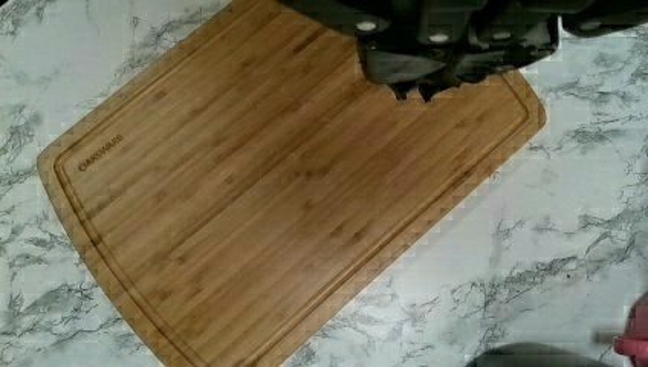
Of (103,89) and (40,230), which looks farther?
(103,89)

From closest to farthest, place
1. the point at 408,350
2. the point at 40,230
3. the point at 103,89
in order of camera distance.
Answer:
1. the point at 408,350
2. the point at 40,230
3. the point at 103,89

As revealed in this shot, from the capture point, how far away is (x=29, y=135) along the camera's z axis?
1.519ft

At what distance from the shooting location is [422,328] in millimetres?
416

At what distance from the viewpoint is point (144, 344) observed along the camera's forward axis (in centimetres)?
41.5

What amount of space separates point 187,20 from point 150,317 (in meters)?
0.295

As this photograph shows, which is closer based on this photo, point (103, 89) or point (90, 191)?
point (90, 191)

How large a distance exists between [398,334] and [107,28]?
417 mm

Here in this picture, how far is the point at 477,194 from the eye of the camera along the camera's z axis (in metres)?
0.439

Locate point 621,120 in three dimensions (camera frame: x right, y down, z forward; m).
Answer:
(0.277, -0.056, 0.452)

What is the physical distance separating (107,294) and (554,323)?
0.397 metres

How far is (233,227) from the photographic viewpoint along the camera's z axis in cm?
42.8

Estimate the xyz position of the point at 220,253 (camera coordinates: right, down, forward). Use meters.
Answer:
(-0.099, 0.067, 0.424)

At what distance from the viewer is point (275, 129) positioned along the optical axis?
1.455ft

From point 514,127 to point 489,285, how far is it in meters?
0.147

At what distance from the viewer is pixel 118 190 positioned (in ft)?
1.447

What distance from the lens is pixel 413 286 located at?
0.423m

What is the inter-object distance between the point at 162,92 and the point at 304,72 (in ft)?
0.457

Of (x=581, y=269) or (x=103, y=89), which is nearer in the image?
(x=581, y=269)

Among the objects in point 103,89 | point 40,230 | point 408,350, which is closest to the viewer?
point 408,350

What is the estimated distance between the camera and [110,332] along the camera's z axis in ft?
1.377

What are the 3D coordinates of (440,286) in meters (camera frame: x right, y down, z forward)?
(0.098, 0.097, 0.423)

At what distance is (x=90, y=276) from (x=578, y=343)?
1.438ft
